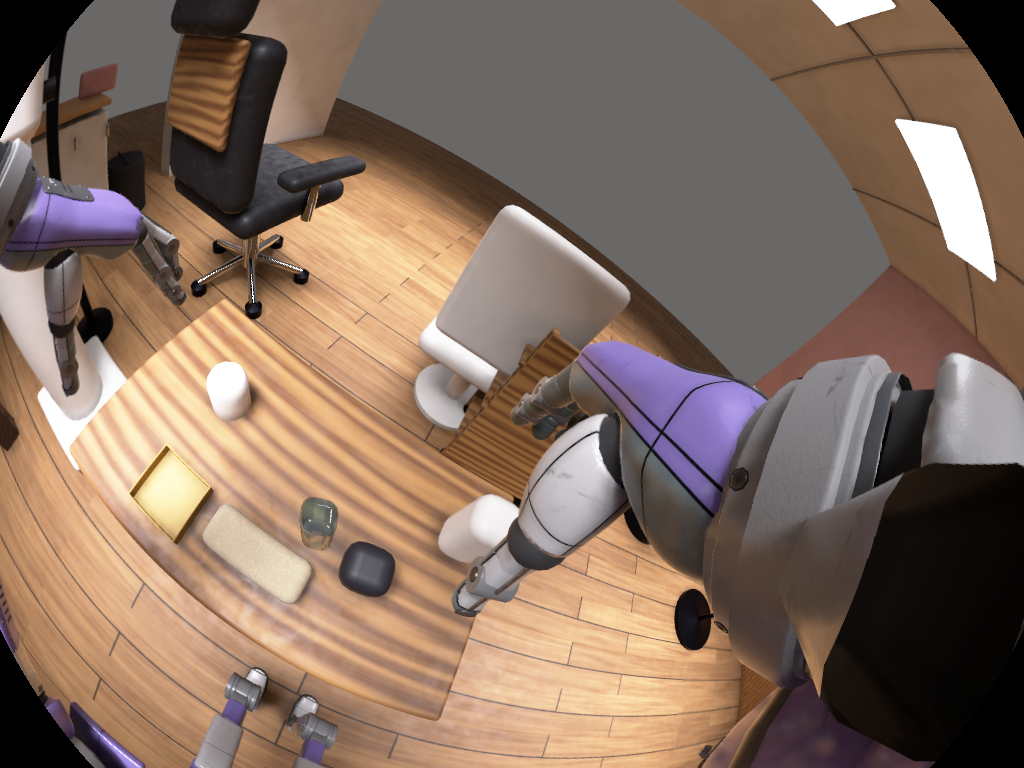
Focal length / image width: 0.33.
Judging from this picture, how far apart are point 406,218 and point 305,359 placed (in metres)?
1.825

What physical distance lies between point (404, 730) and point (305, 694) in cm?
39.7

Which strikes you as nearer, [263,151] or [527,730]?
[527,730]

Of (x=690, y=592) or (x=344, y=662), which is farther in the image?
(x=690, y=592)

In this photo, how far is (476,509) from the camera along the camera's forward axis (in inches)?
20.60

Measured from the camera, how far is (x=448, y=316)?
115.4 cm

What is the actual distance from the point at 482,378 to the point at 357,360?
767 mm

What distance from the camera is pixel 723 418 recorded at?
0.058 metres

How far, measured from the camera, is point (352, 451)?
2.098ft

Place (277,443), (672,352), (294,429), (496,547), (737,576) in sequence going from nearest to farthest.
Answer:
1. (737,576)
2. (496,547)
3. (277,443)
4. (294,429)
5. (672,352)

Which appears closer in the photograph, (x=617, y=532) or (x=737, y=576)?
(x=737, y=576)

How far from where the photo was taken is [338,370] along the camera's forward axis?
1.574 m

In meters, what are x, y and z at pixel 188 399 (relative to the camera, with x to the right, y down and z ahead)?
(-0.653, 0.031, 0.471)

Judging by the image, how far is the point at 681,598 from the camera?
183.4cm

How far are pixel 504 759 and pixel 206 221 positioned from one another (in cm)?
348.6

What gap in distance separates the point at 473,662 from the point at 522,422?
145.3 cm

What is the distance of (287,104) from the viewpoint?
209.4 centimetres

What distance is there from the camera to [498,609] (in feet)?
4.279

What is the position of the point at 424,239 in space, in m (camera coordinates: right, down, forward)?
(-0.740, -1.223, 2.658)

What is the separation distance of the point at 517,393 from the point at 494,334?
0.215m

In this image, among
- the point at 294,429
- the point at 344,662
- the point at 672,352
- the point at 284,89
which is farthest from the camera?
the point at 672,352

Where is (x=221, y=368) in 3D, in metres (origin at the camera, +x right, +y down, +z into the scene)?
(-0.544, -0.029, 0.479)

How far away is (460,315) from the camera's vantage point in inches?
44.80
